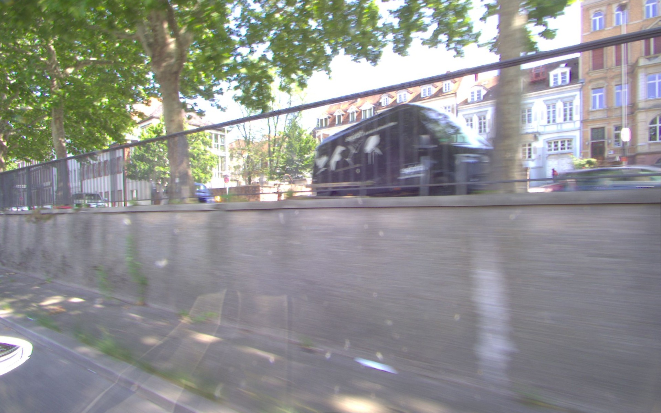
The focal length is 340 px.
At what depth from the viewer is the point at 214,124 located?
4.41 metres

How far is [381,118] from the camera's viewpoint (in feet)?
10.3

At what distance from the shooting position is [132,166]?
551cm

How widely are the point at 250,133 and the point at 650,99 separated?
11.8ft

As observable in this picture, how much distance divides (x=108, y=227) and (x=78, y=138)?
25989mm

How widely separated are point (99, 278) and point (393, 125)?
5541 millimetres

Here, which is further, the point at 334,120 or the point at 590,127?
the point at 590,127

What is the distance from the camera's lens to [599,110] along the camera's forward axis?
2326 millimetres

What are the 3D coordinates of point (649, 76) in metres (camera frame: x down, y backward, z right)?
(-0.83, -2.16, 2.03)

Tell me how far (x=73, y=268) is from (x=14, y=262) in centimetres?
323

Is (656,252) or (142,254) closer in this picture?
(656,252)

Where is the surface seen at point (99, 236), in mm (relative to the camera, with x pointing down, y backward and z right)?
(401, -5852, -4002)

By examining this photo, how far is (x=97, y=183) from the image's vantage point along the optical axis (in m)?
6.25

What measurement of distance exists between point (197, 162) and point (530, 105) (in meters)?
3.98

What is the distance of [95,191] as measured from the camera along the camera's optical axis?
634cm

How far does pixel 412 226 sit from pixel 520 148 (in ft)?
12.7

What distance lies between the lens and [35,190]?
7931 millimetres

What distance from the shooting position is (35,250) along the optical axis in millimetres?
7434

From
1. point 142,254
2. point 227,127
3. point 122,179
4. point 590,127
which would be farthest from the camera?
point 590,127

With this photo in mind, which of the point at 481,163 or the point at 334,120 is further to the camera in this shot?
the point at 481,163

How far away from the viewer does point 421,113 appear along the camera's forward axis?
288cm

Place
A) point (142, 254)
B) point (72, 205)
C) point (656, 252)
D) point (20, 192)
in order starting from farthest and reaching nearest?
point (20, 192) > point (72, 205) > point (142, 254) > point (656, 252)

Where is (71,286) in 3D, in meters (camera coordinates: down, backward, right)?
(1.33, -6.37, -4.90)
